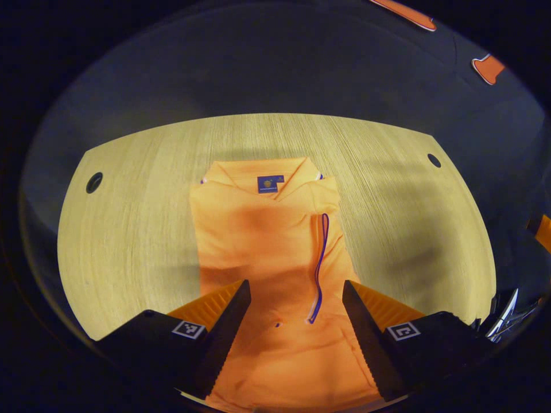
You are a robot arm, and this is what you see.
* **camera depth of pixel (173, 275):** 9 inches.
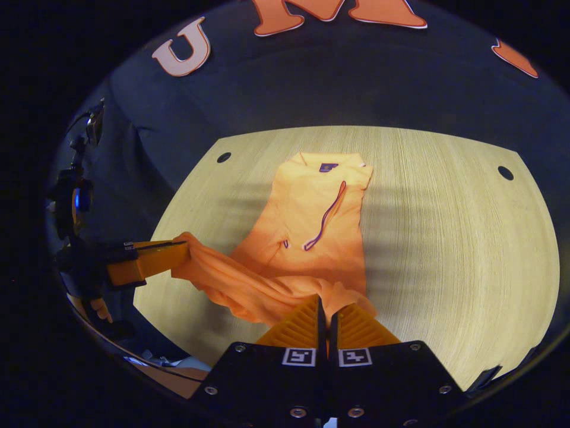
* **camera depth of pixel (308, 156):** 18 inches.
